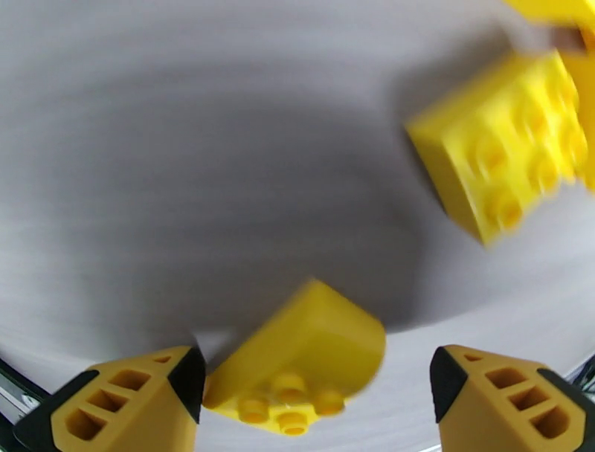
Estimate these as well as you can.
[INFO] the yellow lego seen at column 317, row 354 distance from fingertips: 2.3 cm.
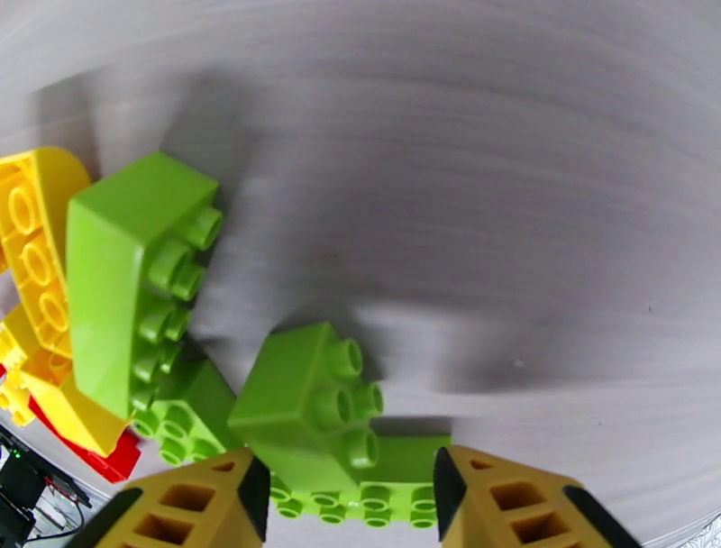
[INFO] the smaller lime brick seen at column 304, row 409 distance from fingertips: 3.5 cm.
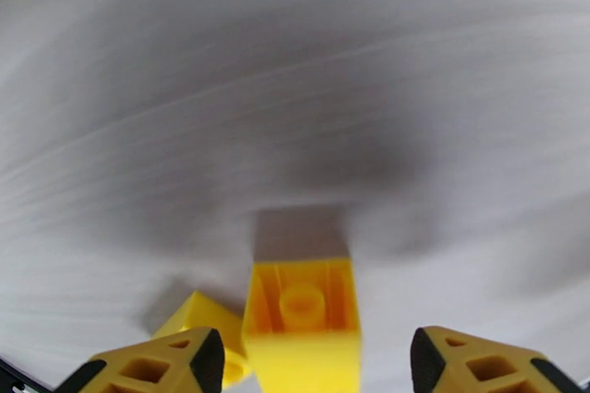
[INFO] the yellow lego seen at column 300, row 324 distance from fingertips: 1.3 cm.
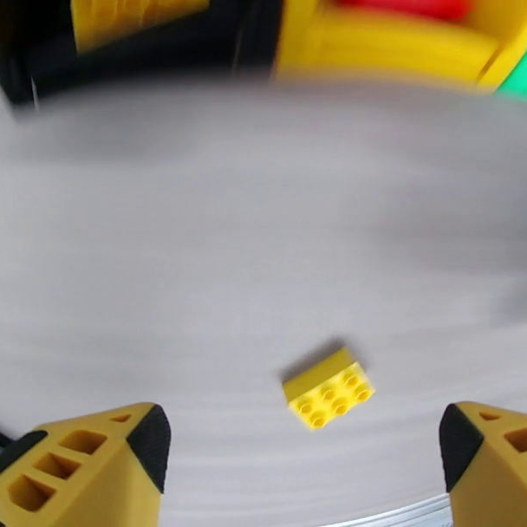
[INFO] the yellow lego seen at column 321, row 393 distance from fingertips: 11.9 cm.
